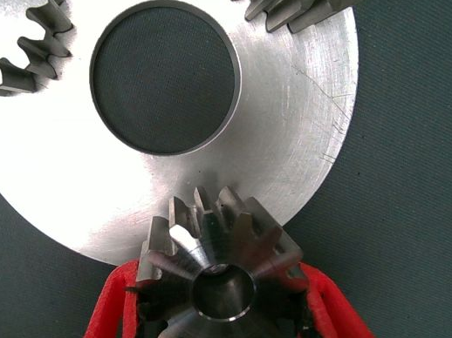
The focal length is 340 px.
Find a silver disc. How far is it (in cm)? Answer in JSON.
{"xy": [89, 190], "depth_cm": 12.3}
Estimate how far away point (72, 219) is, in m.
0.12
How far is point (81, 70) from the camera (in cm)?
11.4
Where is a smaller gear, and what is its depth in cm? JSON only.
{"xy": [219, 275], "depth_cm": 8.4}
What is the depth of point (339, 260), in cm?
14.8
